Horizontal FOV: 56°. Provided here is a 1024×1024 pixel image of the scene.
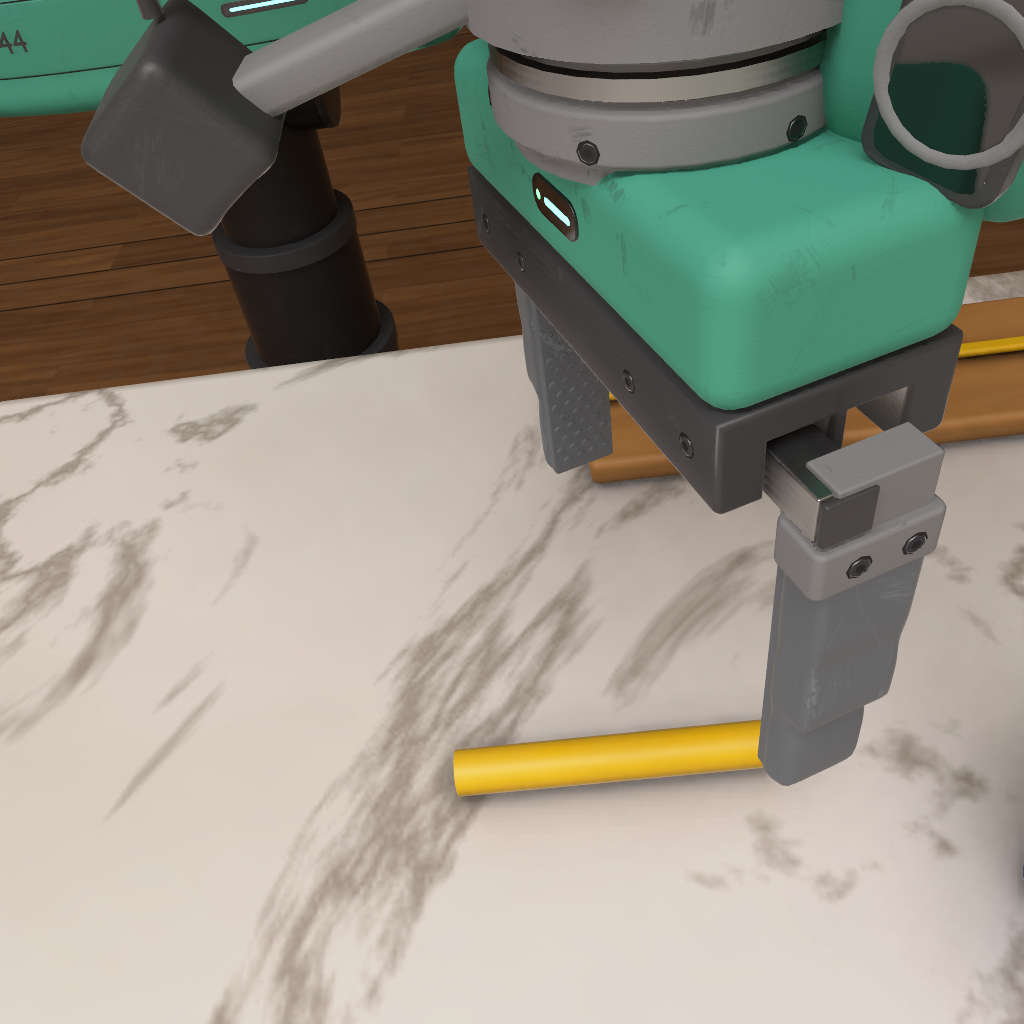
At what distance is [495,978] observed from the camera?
0.294 metres

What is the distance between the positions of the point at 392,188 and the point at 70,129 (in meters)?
1.314

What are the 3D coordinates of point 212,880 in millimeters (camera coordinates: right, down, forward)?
(-103, 126, 329)

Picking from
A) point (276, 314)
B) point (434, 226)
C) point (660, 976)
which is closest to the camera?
point (660, 976)

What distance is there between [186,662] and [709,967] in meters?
0.236

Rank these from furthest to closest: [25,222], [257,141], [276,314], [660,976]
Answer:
[25,222]
[276,314]
[660,976]
[257,141]

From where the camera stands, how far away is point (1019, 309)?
0.473 meters

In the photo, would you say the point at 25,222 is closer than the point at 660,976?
No

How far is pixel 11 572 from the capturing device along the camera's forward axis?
0.454m

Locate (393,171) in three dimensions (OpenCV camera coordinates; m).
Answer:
(-0.312, -0.895, 2.529)

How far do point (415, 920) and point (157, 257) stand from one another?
233.7 cm

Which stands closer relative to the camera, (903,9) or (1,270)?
(903,9)

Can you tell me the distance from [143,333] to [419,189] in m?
0.784

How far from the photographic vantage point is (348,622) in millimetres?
404

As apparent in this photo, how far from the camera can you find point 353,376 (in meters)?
0.531

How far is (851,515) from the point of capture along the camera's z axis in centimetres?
15.0

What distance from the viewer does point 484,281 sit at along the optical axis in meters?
2.077

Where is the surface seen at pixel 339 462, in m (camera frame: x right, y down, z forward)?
(-0.086, -0.025, 0.480)

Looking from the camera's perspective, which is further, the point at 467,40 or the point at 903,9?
the point at 467,40

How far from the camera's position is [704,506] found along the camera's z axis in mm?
425

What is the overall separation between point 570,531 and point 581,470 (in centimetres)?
4.0

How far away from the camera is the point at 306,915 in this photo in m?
0.316

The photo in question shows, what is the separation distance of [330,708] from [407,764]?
42 millimetres
